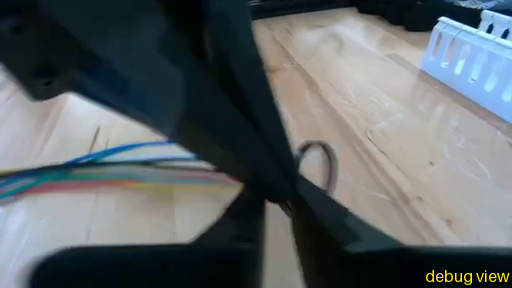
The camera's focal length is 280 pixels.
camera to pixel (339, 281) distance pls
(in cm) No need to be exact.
~6 centimeters
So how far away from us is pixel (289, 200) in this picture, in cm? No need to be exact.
~10 centimeters
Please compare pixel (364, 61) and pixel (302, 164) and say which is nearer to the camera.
Pixel (302, 164)
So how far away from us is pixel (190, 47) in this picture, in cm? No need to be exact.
~6 centimeters
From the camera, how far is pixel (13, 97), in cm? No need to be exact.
~26 centimeters
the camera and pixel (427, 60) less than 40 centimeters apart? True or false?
True
